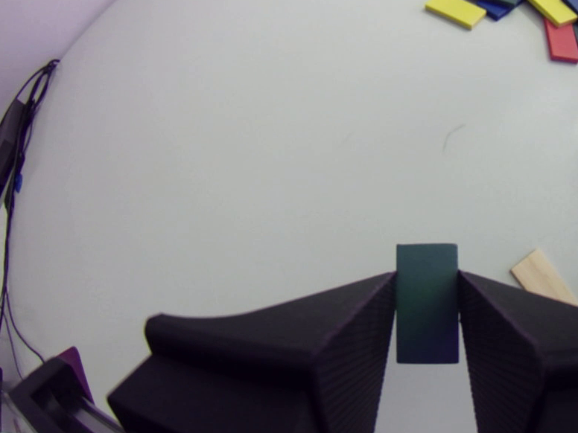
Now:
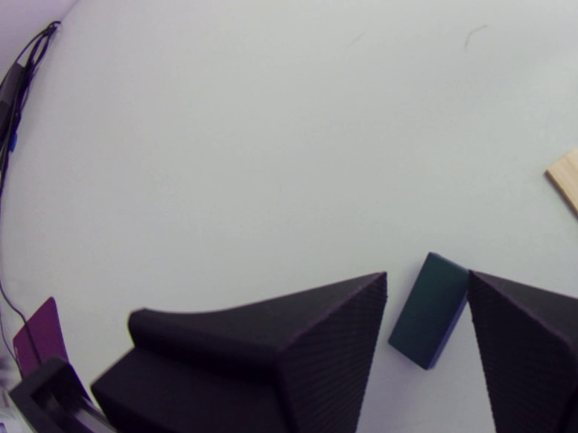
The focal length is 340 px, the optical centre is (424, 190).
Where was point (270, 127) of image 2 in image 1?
[271, 222]
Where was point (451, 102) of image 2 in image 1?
[428, 205]
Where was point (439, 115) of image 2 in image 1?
[418, 218]
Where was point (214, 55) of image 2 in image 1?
[212, 138]
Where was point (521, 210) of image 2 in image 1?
hidden
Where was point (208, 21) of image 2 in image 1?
[204, 99]
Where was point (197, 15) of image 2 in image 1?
[192, 88]
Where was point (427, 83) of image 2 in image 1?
[407, 186]
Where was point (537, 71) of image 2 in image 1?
[508, 170]
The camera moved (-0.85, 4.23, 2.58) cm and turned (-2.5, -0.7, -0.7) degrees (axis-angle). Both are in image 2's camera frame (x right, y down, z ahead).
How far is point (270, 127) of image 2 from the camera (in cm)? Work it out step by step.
Match in image 1: (271, 222)
Lens distortion: too large to triangulate
Depth ~ 16.2 cm
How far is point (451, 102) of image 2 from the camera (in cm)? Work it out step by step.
Match in image 1: (428, 205)
Lens distortion: small
With the camera's turn undone = (428, 205) rotated by (2.5, 0.7, 0.7) degrees = (432, 190)
Shift in y = 190 - 102 = 88 px
Pixels from centre = 190 - 190 = 0 px
Depth = (focal length * move down - pixels from centre * move ahead) / shift = (340 * 4.23 - 0 * 2.58) / 88 = (1438.2 - 0) / 88 = 1438.2 / 88 = 16.3 cm
